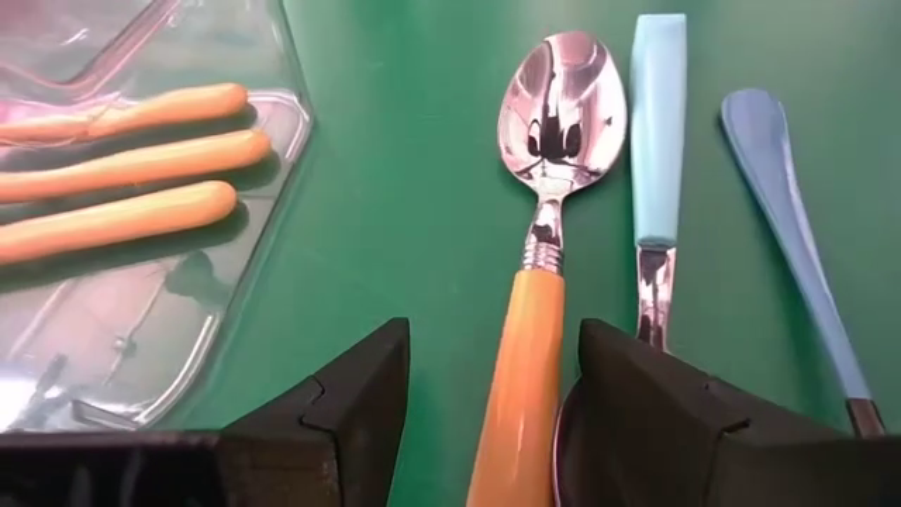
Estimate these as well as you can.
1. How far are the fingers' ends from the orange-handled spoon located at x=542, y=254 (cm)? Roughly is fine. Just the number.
3
